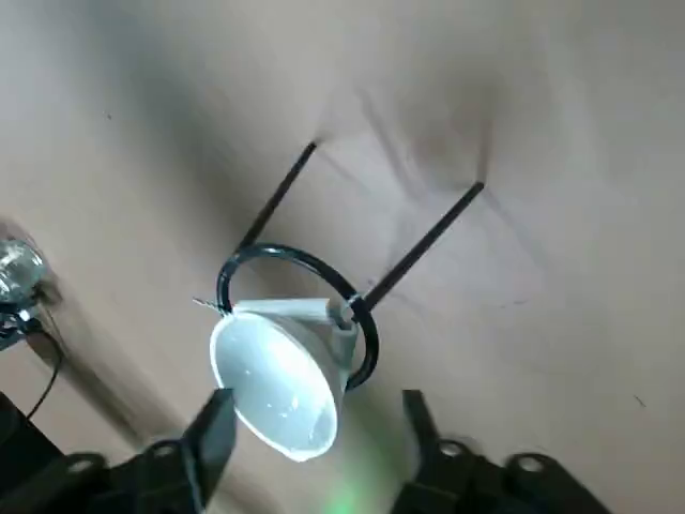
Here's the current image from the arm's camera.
### Compute the depth of the point at column 314, row 486 in camera coordinates. I need it in centimetres. No need to be exact.
It's 54 centimetres away.

### How far off is the point at column 394, row 490 from the spot at column 287, row 307? I need it in centimetres. No need to be exact.
Straight line: 39 centimetres.

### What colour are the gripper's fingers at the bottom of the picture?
The gripper's fingers are black.

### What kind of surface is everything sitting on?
Everything is above a plain, smooth, pale beige surface.

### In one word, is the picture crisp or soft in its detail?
Soft

